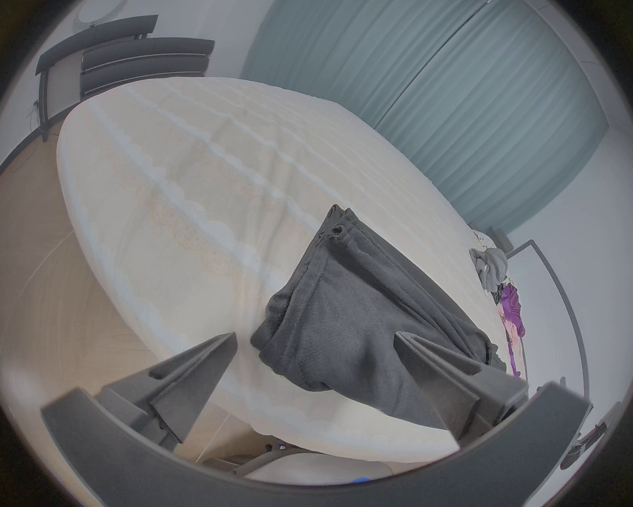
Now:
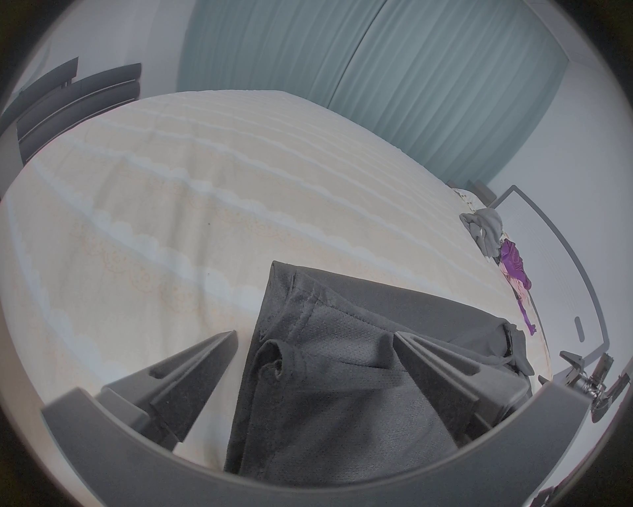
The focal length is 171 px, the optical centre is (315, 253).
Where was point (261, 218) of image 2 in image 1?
[322, 188]
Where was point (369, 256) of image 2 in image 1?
[384, 234]
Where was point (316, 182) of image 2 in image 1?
[357, 181]
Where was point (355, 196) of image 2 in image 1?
[382, 199]
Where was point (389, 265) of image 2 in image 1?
[396, 246]
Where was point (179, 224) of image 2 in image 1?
[274, 173]
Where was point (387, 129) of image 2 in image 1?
[424, 161]
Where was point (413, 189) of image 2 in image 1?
[430, 213]
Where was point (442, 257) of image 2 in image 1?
[440, 264]
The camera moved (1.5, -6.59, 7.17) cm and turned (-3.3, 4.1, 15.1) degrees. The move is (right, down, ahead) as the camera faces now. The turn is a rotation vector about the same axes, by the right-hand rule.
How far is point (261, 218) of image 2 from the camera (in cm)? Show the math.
In image 1: (322, 188)
Lens distortion: small
Without the rotation = (322, 188) rotated by (3.3, -4.1, -15.1) degrees = (291, 178)
Parallax in y = 178 - 218 = -40 px
Pixels from centre = 178 - 253 = -75 px
Depth = (focal length * move down - pixels from centre * move ahead) / parallax = (171 * (-6.59) - (-75) * 7.17) / (-40) = (-1126.89 - (-537.75)) / (-40) = -589.14 / (-40) = 14.7 cm
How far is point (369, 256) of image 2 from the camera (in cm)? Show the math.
In image 1: (384, 234)
Lens distortion: small
Without the rotation = (384, 234) rotated by (3.3, -4.1, -15.1) degrees = (363, 209)
Parallax in y = 209 - 256 = -47 px
Pixels from centre = 209 - 253 = -44 px
Depth = (focal length * move down - pixels from centre * move ahead) / parallax = (171 * (-6.59) - (-44) * 7.17) / (-47) = (-1126.89 - (-315.48)) / (-47) = -811.41 / (-47) = 17.3 cm
